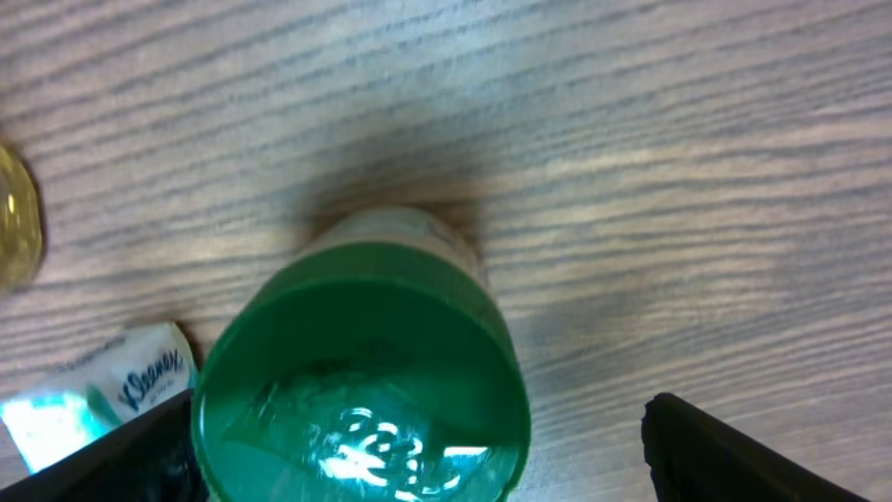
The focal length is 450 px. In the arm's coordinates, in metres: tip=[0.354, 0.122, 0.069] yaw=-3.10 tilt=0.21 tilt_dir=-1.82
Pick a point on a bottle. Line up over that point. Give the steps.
Bottle: pixel (22, 230)
Spot straight below the gripper: (441, 415)
Error right in the image ≈ -0.136 m
Error up in the image ≈ 0.028 m
Image right, in the arm's axes = (cos(yaw), sin(yaw)) = (cos(-3.10), sin(-3.10)) = (-0.999, -0.042)
Image up, in the arm's axes = (-sin(yaw), cos(yaw)) = (0.042, -0.999)
Move = error right · image right + error up · image up = -0.136 · (-0.999, -0.042) + 0.028 · (0.042, -0.999) = (0.137, -0.022) m
Target = tip + move = (0.354, 0.122) + (0.137, -0.022) = (0.491, 0.100) m
Distance to move = √(0.137² + (-0.022)²) = 0.139 m
Lined up before the move (within 0.02 m)? 0.139 ≥ 0.02, so no
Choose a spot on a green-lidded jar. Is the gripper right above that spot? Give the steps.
Green-lidded jar: pixel (360, 405)
Spot straight below the gripper: (441, 415)
Error right in the image ≈ -0.014 m
Error up in the image ≈ 0.013 m
Image right, in the arm's axes = (cos(yaw), sin(yaw)) = (cos(-3.10), sin(-3.10)) = (-0.999, -0.042)
Image up, in the arm's axes = (-sin(yaw), cos(yaw)) = (0.042, -0.999)
Move = error right · image right + error up · image up = -0.014 · (-0.999, -0.042) + 0.013 · (0.042, -0.999) = (0.015, -0.012) m
Target = tip + move = (0.354, 0.122) + (0.015, -0.012) = (0.369, 0.110) m
Distance to move = √(0.015² + (-0.012)²) = 0.019 m
Lined up (within 0.02 m)? 0.019 < 0.02, so yes
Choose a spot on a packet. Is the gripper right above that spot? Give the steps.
Packet: pixel (106, 388)
Spot straight below the gripper: (441, 415)
Error right in the image ≈ -0.093 m
Error up in the image ≈ -0.011 m (measured in the arm's xy plane; from this camera angle, the point appears above the landing spot)
Image right, in the arm's axes = (cos(yaw), sin(yaw)) = (cos(-3.10), sin(-3.10)) = (-0.999, -0.042)
Image up, in the arm's axes = (-sin(yaw), cos(yaw)) = (0.042, -0.999)
Move = error right · image right + error up · image up = -0.093 · (-0.999, -0.042) + (-0.011) · (0.042, -0.999) = (0.092, 0.015) m
Target = tip + move = (0.354, 0.122) + (0.092, 0.015) = (0.446, 0.137) m
Distance to move = √(0.092² + 0.015²) = 0.093 m
Lined up (within 0.02 m)? 0.093 ≥ 0.02, so no
